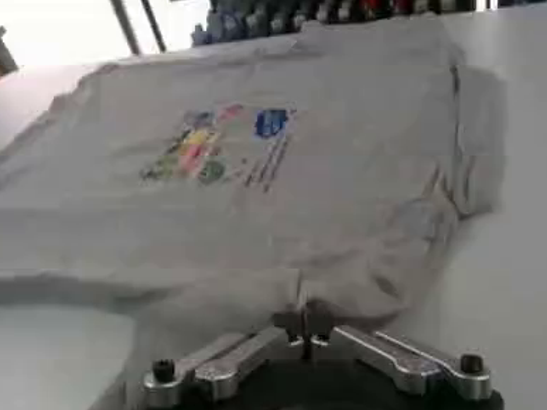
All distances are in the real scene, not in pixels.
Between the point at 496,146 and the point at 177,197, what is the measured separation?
0.901 ft

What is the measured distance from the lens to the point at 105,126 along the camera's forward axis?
593 millimetres

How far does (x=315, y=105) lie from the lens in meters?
0.50

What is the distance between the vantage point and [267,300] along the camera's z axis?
266mm

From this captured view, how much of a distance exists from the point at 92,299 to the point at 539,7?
59.3 cm

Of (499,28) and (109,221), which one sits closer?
(109,221)

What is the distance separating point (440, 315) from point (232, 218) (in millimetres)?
182

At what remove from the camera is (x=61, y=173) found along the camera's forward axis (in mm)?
522

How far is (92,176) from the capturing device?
1.631 feet

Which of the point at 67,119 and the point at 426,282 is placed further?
the point at 67,119

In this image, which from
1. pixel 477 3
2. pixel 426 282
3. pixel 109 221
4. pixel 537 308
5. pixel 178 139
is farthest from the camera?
pixel 477 3

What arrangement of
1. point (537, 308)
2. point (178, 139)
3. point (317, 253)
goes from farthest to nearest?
point (178, 139) > point (317, 253) > point (537, 308)

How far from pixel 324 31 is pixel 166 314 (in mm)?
504

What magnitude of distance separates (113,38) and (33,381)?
2452mm

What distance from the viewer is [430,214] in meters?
0.32

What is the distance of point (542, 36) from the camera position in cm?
50.4

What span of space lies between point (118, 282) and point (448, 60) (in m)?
0.41

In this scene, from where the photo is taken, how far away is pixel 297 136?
0.46m

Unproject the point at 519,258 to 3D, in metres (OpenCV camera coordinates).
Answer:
(0.151, 0.032, 0.280)

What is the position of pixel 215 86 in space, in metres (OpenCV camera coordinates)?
(-0.074, -0.151, 0.609)

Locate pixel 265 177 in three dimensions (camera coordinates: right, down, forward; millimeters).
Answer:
(-7, -24, 417)

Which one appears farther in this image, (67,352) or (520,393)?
(67,352)

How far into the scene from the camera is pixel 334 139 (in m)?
0.44
